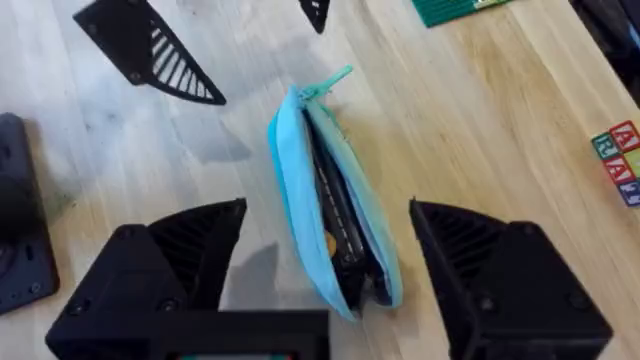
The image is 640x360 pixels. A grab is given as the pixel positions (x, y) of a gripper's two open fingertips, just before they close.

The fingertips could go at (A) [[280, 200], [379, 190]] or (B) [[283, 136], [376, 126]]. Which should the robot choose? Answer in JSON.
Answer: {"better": "A", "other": "off_balance"}

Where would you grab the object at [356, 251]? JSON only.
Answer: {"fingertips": [[277, 193], [374, 179]]}

